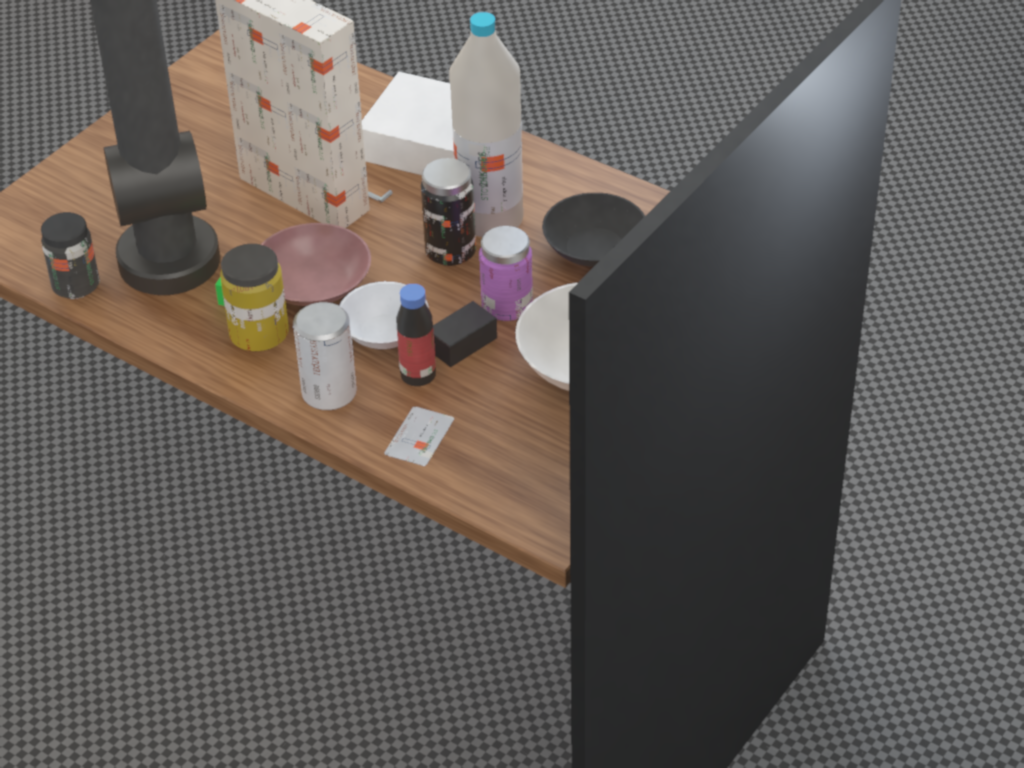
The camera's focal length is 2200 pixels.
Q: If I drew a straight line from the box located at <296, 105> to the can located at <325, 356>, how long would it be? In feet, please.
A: roughly 1.3 feet
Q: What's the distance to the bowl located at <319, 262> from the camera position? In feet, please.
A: roughly 9.3 feet
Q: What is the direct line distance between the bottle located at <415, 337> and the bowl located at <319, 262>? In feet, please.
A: roughly 0.9 feet
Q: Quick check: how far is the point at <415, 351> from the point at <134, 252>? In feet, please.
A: roughly 1.4 feet
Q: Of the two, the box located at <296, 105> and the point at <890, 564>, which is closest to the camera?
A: the box located at <296, 105>
